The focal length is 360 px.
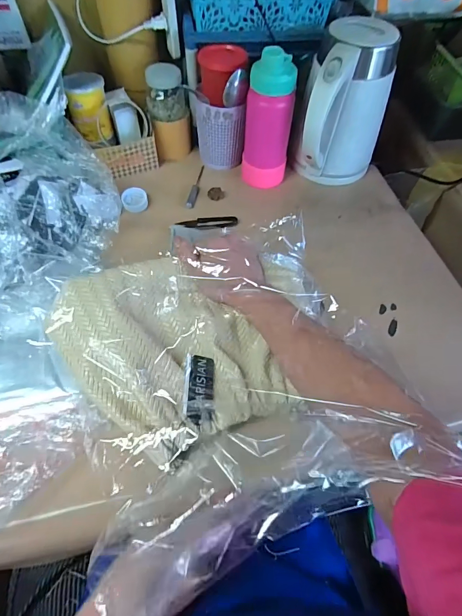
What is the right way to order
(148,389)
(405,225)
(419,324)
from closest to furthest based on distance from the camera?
1. (148,389)
2. (419,324)
3. (405,225)

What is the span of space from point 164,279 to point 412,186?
2.160 feet

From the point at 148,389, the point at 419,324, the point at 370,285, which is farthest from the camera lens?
the point at 370,285

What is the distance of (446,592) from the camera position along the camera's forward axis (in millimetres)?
202

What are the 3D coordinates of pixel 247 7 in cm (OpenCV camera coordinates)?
(2.6, -47.0, 56.7)

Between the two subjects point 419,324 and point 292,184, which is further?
point 292,184

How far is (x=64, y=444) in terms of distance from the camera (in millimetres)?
397

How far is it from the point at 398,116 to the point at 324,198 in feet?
1.312

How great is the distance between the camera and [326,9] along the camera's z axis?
23.27 inches

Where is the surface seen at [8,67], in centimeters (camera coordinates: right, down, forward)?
(-42.0, -45.4, 68.4)

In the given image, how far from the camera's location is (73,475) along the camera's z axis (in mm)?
389

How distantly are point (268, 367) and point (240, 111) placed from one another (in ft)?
1.391

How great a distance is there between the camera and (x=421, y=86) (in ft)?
2.596

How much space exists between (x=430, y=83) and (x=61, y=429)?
94.6cm

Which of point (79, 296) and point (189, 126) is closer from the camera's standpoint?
point (79, 296)

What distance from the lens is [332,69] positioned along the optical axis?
490mm

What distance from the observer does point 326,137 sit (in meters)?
0.597

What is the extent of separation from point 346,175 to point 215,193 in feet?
0.807

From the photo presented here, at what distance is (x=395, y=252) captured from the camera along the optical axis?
588 mm

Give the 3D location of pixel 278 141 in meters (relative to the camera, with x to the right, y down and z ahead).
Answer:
(0.078, -0.275, 0.598)

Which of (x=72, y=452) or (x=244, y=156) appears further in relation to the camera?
(x=244, y=156)

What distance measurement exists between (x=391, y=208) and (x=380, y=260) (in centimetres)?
12.8

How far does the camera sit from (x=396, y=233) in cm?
61.2
